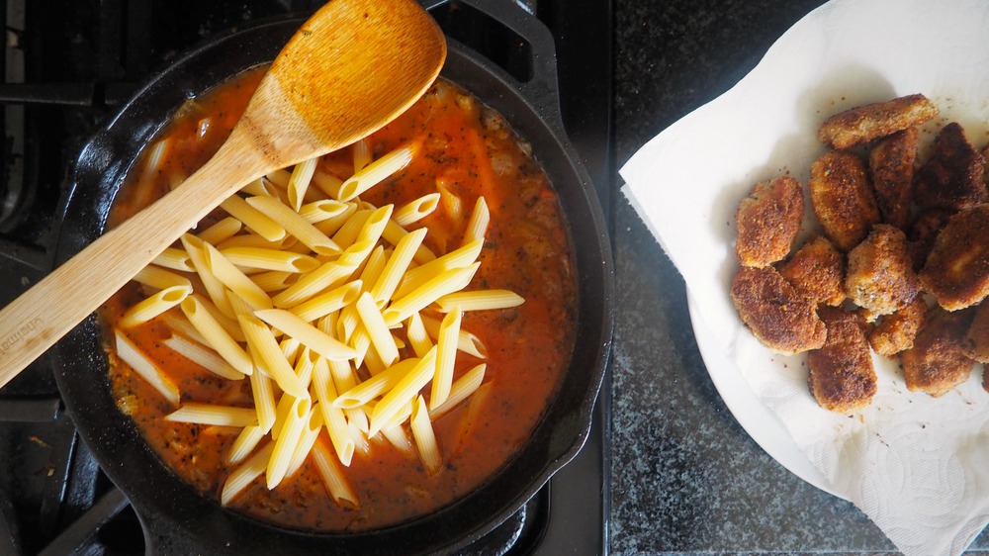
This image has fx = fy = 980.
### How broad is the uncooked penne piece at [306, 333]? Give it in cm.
Around 0.9 cm across.

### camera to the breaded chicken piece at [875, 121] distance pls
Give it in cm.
49.4 cm from the camera.

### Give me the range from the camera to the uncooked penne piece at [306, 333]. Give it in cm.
Maybe 44.8 cm.

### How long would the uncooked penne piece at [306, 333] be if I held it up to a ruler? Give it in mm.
close to 49 mm

